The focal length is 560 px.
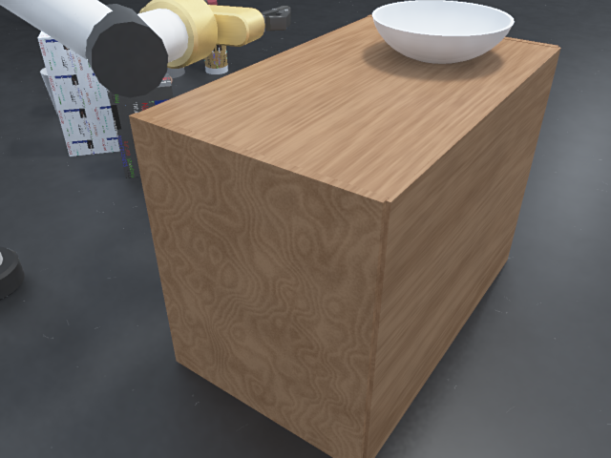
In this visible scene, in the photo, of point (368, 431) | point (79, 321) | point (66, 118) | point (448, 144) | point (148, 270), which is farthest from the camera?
point (66, 118)

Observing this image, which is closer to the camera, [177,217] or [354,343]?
[354,343]

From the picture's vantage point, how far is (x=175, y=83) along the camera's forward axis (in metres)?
1.36

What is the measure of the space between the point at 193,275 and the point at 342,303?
6.63 inches

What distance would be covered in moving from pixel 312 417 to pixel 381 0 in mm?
1860

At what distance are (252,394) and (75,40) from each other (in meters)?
0.37

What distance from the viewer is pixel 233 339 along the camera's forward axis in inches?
21.11

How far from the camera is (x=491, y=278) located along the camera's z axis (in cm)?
72.4

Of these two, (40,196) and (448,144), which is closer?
(448,144)

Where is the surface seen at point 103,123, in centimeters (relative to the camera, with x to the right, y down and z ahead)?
(-36.6, -19.1, 102.3)

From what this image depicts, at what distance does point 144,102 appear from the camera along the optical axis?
0.91 m

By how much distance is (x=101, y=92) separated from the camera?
99.1 cm

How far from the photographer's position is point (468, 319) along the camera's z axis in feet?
2.25

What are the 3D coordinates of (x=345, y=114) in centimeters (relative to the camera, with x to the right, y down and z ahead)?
(3.3, -9.5, 46.8)

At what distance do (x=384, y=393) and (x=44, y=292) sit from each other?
0.48 m

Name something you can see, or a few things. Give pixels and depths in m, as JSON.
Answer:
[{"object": "bowl", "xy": [441, 23], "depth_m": 0.633}]

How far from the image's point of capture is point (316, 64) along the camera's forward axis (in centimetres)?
57.3

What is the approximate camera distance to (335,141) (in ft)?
1.39
